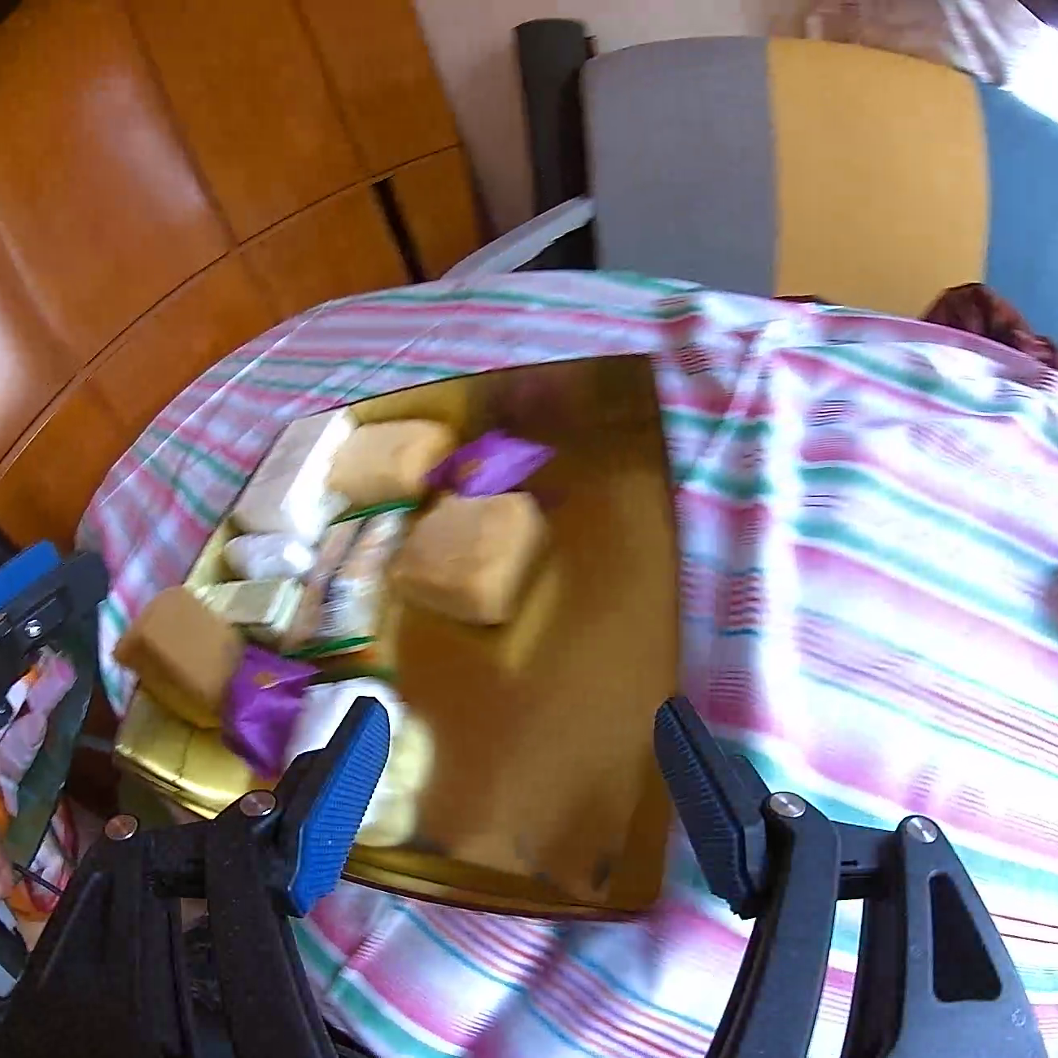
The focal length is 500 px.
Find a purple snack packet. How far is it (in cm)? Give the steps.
Pixel: (492, 465)
Edge pixels: (445, 490), (534, 443)
Size in pixels = √((534 - 445)² + (490 - 443)²) = 101 px
Actual size ≈ 5.7 cm
Distance from the camera = focal length · actual size / size in pixels = 500 · 5.7 / 101 = 28.2 cm
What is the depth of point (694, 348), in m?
0.331
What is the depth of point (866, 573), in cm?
20.3
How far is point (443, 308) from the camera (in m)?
0.515
